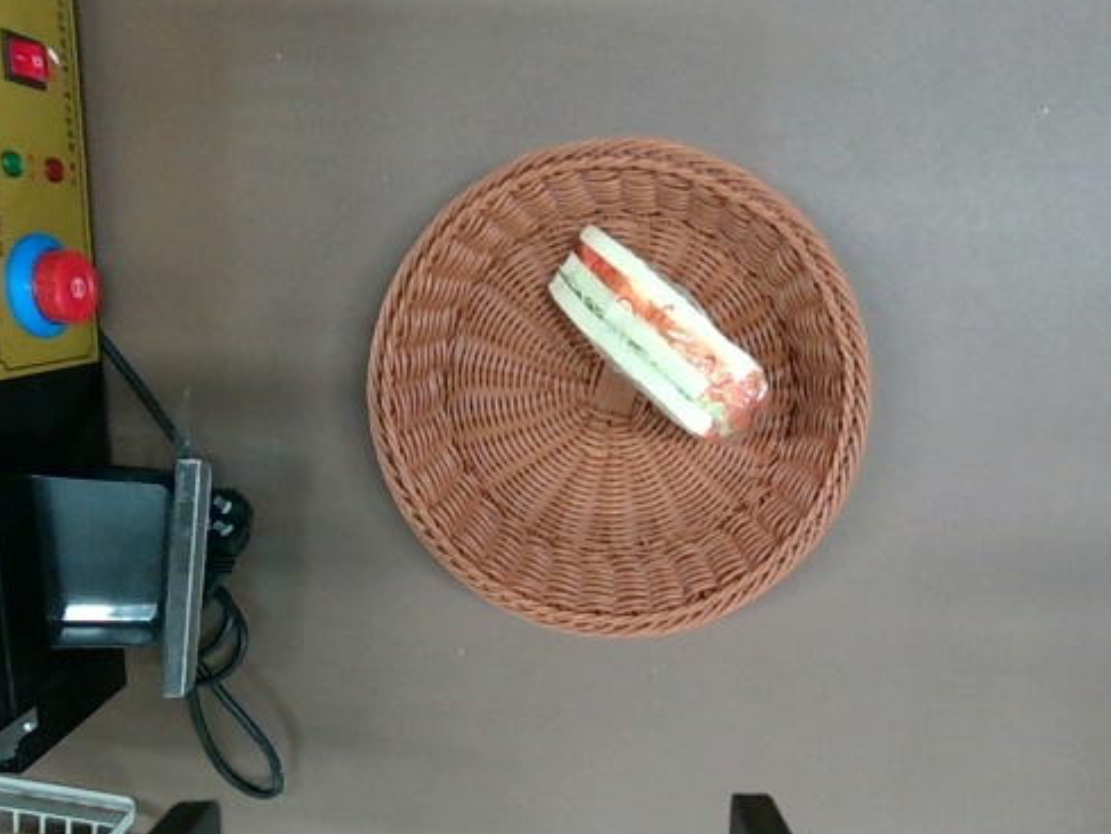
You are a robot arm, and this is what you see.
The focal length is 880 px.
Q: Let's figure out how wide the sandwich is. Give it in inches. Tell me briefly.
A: About 2.1 in, judging by the image.
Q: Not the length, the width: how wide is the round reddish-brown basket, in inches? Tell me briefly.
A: 11.6 in
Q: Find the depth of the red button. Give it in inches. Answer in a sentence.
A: The depth is 19.5 in.
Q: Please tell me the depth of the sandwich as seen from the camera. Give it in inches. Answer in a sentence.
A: The depth is 18.2 in.
